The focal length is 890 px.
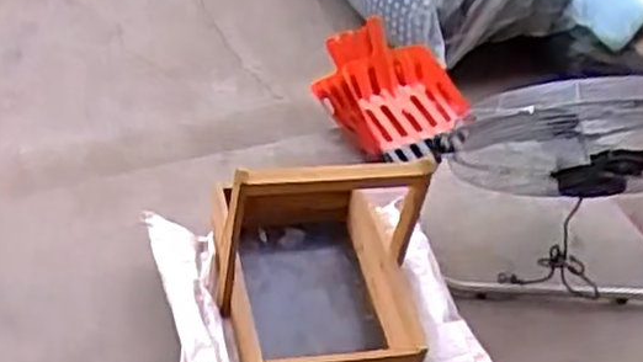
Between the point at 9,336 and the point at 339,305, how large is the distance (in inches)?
25.49

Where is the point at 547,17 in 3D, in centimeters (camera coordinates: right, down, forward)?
(61.3, -44.6, 255.5)

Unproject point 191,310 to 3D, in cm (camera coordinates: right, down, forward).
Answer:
(-24.3, 24.4, 164.5)

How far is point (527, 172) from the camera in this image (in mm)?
1763

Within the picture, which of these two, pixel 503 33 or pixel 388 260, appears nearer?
pixel 388 260

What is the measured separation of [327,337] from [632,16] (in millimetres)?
1416

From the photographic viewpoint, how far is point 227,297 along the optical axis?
170.1 cm

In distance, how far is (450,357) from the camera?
159.2 cm

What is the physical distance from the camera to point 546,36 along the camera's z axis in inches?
103.81

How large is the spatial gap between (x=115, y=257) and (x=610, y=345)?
972mm

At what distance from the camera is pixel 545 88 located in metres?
1.499

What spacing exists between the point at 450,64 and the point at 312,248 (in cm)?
99.4

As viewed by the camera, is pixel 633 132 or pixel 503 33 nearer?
pixel 633 132

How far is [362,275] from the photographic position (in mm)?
1804

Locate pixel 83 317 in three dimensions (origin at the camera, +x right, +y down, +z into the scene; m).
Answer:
(-0.459, 0.263, 1.671)

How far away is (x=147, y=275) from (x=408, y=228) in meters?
0.513

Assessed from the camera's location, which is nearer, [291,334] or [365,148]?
[291,334]

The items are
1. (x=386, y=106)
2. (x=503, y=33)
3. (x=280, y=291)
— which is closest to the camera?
(x=280, y=291)

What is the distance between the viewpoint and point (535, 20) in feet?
8.370

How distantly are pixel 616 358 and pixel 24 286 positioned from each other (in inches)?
45.90

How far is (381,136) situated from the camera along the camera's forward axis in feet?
7.748

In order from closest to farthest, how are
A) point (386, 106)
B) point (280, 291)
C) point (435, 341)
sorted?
point (435, 341)
point (280, 291)
point (386, 106)

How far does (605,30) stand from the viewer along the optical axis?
2.630 m
